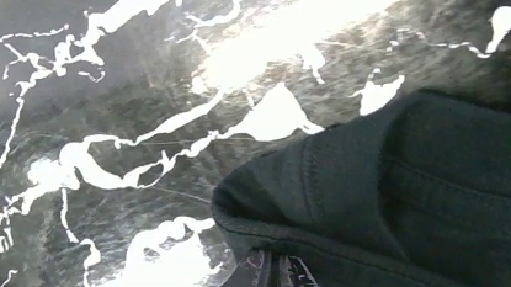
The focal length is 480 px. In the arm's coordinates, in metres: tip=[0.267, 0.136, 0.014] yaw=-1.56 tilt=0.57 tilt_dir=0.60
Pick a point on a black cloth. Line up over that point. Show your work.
Black cloth: at (447, 218)
Where the gripper would land: (272, 263)
Offset right in the picture: about 0.048 m
Offset up in the picture: about 0.024 m
Picture right, in the arm's axes = (cos(yaw), sin(yaw)) = (cos(-1.56), sin(-1.56)) = (0.011, -1.000)
Picture up, in the arm's axes = (-sin(yaw), cos(yaw)) = (1.000, 0.011)
Move = offset right * picture right + offset up * picture up = 0.048 * (0.011, -1.000) + 0.024 * (1.000, 0.011) = (0.025, -0.048) m
Target = tip + move = (0.267, 0.136) + (0.025, -0.048) = (0.292, 0.088) m
Distance to move = sqrt(0.025^2 + (-0.048)^2) = 0.054 m
Lined up already (within 0.02 m)? 0.054 >= 0.02, so no
